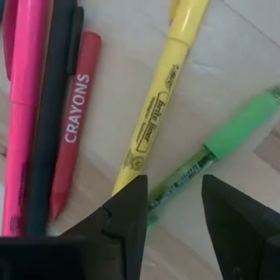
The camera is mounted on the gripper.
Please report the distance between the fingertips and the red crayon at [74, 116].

5.4 centimetres.

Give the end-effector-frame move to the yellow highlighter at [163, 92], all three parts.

0.6 centimetres left, then 3.7 centimetres up, then 1.5 centimetres forward.

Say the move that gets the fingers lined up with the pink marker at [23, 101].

6.8 centimetres left, then 3.3 centimetres up.

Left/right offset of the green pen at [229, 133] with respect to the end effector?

2.3 centimetres right.

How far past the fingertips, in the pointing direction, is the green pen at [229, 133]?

0.9 centimetres.

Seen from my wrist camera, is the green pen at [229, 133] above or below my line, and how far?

2.0 centimetres up.

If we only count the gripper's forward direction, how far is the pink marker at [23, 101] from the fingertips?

1.6 centimetres.

